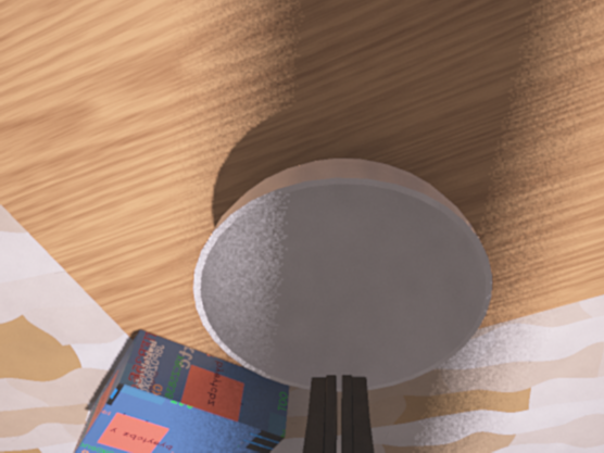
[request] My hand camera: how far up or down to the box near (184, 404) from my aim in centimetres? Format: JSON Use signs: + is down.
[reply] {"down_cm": 18.1}
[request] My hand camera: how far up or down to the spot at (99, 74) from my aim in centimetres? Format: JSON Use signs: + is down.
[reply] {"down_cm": -1.5}
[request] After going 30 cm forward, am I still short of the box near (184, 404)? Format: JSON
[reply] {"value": false}
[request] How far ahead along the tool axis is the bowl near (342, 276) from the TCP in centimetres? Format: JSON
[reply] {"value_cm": 16.4}
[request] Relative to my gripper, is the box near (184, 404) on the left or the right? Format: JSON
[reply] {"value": "left"}
